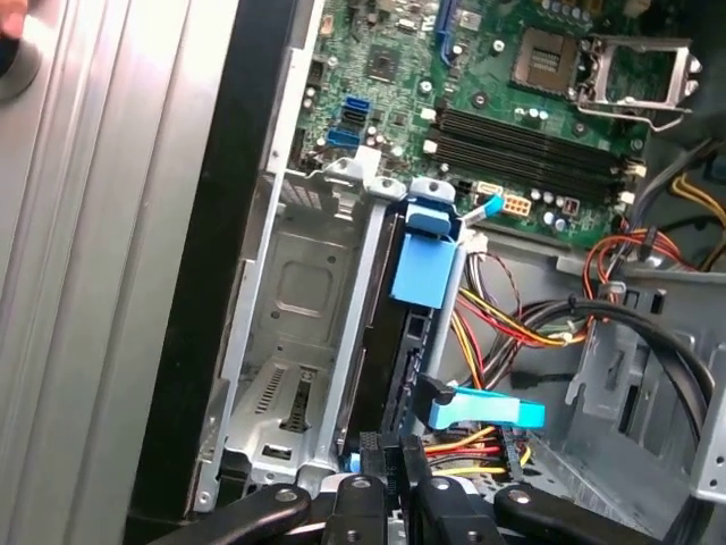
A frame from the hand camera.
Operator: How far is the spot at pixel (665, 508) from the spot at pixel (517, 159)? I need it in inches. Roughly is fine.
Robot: 9 in
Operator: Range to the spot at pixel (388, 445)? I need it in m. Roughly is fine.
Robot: 0.14 m
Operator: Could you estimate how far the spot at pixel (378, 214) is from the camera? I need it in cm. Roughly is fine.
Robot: 18 cm
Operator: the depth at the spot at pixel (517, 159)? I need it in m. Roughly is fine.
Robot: 0.31 m
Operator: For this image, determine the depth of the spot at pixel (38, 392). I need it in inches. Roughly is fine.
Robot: 13 in
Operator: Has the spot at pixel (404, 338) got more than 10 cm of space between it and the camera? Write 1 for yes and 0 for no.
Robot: 1
